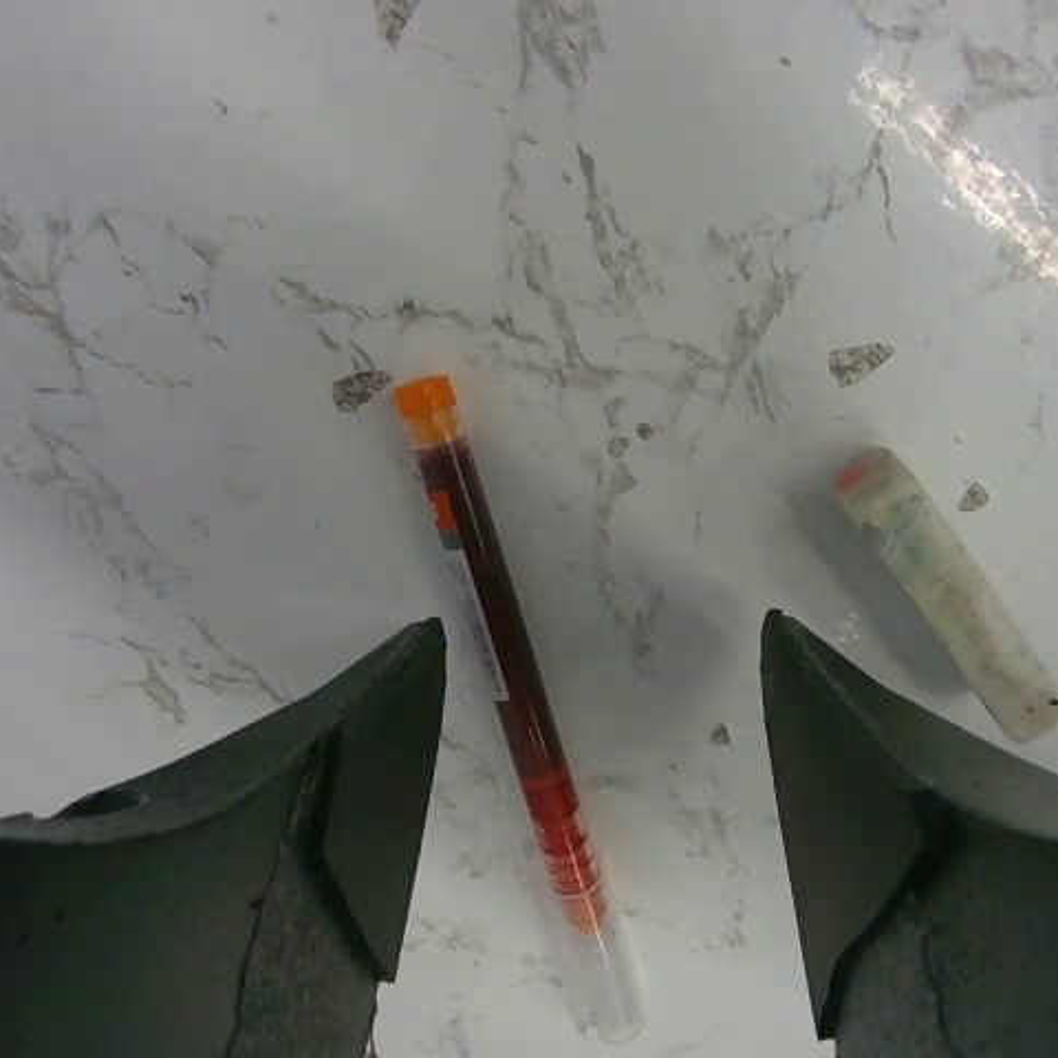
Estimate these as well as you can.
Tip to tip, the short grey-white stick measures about 56 mm.
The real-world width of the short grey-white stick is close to 12 mm.
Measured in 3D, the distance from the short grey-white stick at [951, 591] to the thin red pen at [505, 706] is 80 mm.
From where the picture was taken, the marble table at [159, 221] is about 139 mm away.
